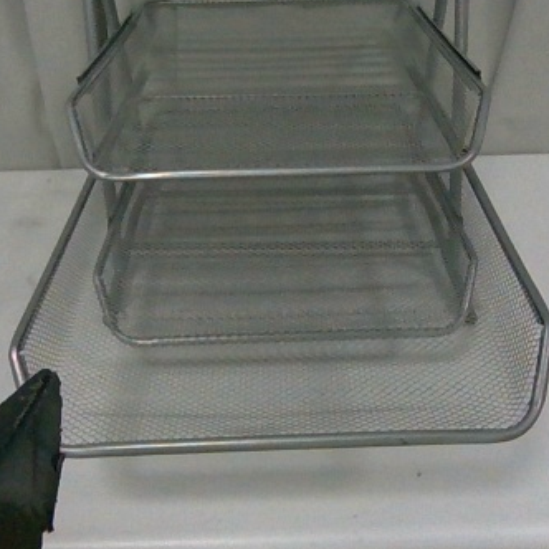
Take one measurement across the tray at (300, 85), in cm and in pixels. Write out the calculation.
True size ≈ 26.1 cm
Edges: (74, 92), (479, 80)
Size in pixels = sqrt((479 - 74)^2 + (92 - 80)^2) = 405 px
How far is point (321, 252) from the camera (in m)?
0.60
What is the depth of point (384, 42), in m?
0.65
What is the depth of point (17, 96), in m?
0.71
